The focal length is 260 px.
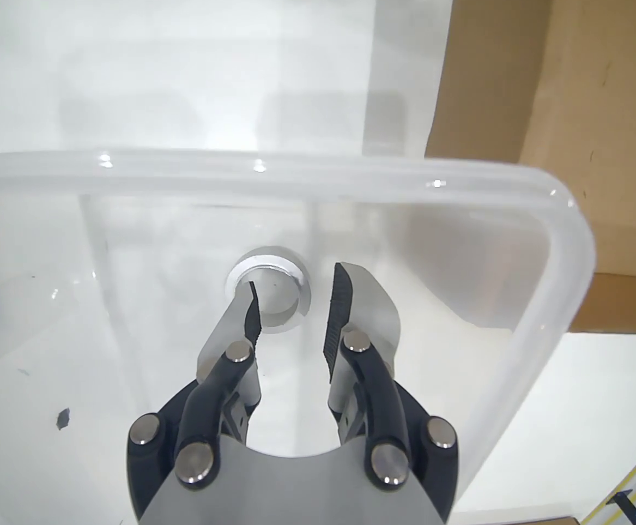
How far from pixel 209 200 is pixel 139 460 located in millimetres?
118

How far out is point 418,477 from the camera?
59 millimetres

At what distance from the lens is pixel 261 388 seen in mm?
189

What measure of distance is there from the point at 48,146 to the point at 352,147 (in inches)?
6.32

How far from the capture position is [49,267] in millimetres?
148

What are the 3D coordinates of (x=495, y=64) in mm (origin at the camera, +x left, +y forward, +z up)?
(-55, 81, 62)

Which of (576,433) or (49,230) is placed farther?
(576,433)

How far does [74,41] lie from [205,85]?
0.067m

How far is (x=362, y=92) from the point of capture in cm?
12.9

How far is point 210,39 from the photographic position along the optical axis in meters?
0.116

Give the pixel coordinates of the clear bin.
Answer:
[290,167]

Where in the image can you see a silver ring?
(271, 256)

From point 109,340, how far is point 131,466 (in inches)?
6.05

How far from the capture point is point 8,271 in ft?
0.475

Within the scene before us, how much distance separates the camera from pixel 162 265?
0.153 meters

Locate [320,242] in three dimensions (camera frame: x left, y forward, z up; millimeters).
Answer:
(0, 154, 8)

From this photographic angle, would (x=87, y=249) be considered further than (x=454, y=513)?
No

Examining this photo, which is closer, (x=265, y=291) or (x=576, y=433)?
(x=265, y=291)

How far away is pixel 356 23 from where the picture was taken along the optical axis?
0.392 ft
